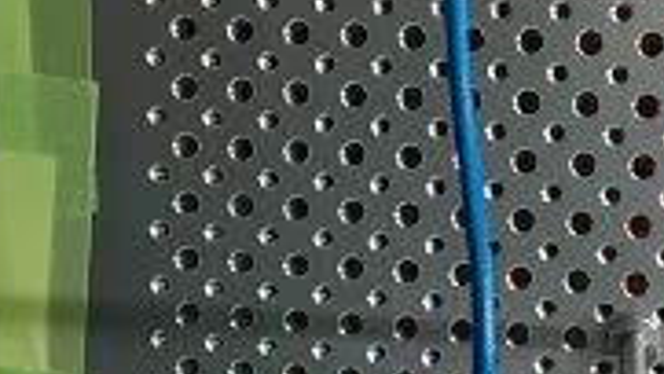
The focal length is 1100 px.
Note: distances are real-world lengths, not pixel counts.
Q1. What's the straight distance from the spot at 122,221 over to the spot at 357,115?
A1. approx. 9.4 cm

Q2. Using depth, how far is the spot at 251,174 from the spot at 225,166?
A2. approx. 1.0 cm

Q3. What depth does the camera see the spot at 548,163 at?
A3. approx. 37.0 cm

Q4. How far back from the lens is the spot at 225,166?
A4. approx. 40.1 cm

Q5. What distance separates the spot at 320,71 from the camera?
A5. approx. 39.3 cm

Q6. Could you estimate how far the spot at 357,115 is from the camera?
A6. approx. 38.7 cm

